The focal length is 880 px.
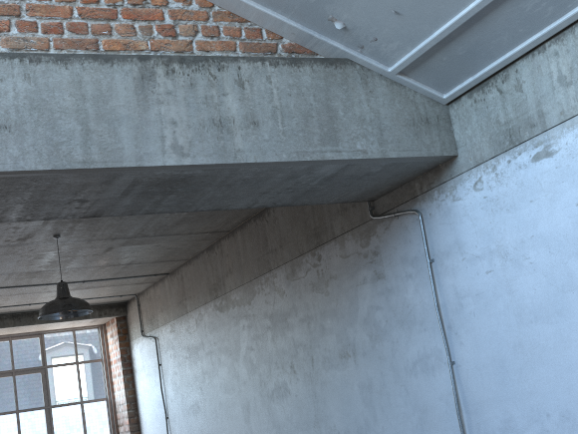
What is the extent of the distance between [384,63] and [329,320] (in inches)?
103

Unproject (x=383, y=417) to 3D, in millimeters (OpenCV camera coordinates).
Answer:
(717, 1531, 6789)

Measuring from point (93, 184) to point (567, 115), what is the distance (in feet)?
8.75

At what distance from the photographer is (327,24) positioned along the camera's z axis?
5.39 meters

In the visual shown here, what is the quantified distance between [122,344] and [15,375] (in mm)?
1666

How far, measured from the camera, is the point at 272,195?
6001 mm

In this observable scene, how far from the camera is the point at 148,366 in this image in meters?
12.2

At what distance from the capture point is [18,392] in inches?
509

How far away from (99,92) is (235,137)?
2.71 feet

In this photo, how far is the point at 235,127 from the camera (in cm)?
515

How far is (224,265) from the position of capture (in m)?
9.48

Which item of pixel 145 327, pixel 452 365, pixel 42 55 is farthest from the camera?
pixel 145 327

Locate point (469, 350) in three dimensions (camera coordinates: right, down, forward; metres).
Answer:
(1.17, 0.87, 5.80)

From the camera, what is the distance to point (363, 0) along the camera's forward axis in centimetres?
510

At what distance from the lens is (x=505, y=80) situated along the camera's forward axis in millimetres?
5350

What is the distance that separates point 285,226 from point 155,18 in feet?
10.6

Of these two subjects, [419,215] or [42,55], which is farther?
[419,215]

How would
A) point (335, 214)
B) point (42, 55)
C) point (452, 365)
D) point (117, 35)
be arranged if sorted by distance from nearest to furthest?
point (42, 55), point (117, 35), point (452, 365), point (335, 214)

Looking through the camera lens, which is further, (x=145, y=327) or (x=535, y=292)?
(x=145, y=327)

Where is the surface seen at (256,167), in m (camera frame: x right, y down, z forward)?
(-0.19, -0.30, 5.25)

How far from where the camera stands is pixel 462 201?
5.77 meters

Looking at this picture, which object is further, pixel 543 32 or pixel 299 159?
pixel 299 159

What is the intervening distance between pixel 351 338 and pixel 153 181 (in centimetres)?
265
